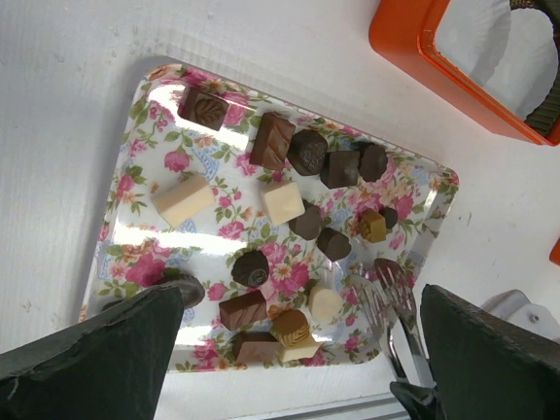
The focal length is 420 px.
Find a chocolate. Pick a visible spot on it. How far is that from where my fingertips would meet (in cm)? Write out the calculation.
Where the fingertips would meet: pixel (297, 290), depth ~ 14.9 cm
Chocolate: pixel (273, 135), depth ~ 28.1 cm
Forward = object depth - fingertip depth = 28.1 - 14.9 = 13.2 cm
Right of the fingertips ~ -1.7 cm
Down from the fingertips ~ -8.6 cm
Straight-line distance = sqrt(forward**2 + right**2 + down**2) = sqrt(13.2**2 + (-1.7)**2 + (-8.6)**2) = 15.8 cm
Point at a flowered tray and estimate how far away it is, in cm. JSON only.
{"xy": [173, 150], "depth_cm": 26.6}
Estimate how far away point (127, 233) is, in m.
0.273
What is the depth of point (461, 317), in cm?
11.1
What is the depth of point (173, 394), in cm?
35.1
